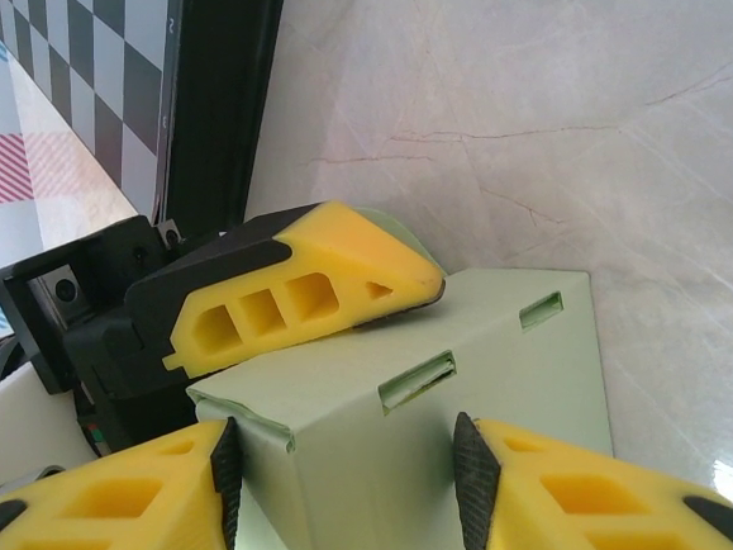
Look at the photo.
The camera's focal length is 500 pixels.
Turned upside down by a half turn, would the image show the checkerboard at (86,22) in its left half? no
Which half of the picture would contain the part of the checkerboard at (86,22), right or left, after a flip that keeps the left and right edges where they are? left
